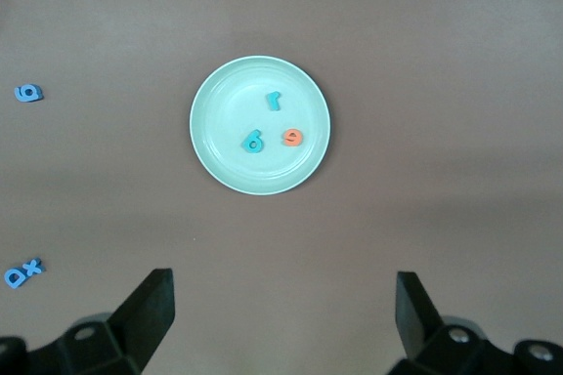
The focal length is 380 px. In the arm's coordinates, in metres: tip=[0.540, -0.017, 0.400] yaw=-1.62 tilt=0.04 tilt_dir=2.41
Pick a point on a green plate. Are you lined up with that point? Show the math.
Green plate: at (228, 96)
Spot straight below the gripper: (310, 143)
Gap right in the picture ≈ -0.117 m
Gap up in the picture ≈ 0.068 m
Picture right, in the arm's axes = (cos(yaw), sin(yaw)) = (cos(-1.62), sin(-1.62)) = (-0.049, -0.999)
Picture up, in the arm's axes = (-sin(yaw), cos(yaw)) = (0.999, -0.049)
Move = gap right × picture right + gap up × picture up = -0.117 × (-0.049, -0.999) + 0.068 × (0.999, -0.049) = (0.074, 0.114) m
Target = tip + move = (0.540, -0.017) + (0.074, 0.114) = (0.614, 0.097) m
Distance to move = √(0.074² + 0.114²) = 0.136 m
Lined up (within 0.02 m)? 0.136 ≥ 0.02, so no
